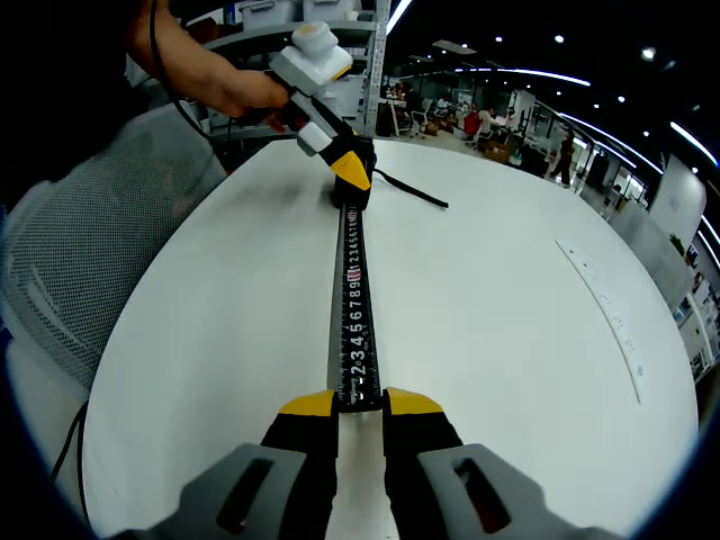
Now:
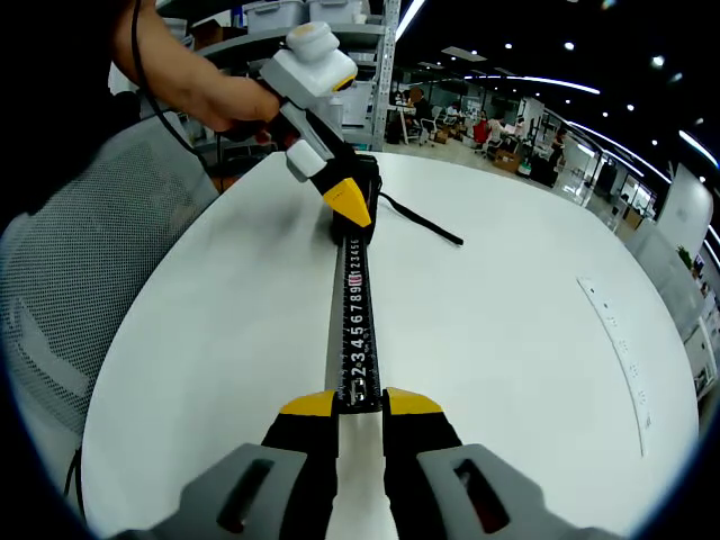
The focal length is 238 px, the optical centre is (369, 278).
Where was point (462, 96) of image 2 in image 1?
[453, 88]
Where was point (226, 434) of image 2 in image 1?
[242, 362]
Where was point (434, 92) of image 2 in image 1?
[425, 85]
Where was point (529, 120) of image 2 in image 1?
[519, 112]
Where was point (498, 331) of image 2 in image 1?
[485, 276]
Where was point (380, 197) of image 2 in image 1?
[374, 172]
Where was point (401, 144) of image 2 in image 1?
[391, 136]
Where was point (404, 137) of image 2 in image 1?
[395, 130]
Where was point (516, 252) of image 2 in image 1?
[500, 219]
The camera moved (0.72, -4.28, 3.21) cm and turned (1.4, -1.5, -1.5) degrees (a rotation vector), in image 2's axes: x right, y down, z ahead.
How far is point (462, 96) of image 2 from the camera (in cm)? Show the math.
In image 1: (453, 88)
Lens distortion: too large to triangulate
Depth ≈ 399.7 cm
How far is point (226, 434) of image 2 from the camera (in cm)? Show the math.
In image 1: (242, 362)
Lens distortion: too large to triangulate
Depth ≈ 10.9 cm
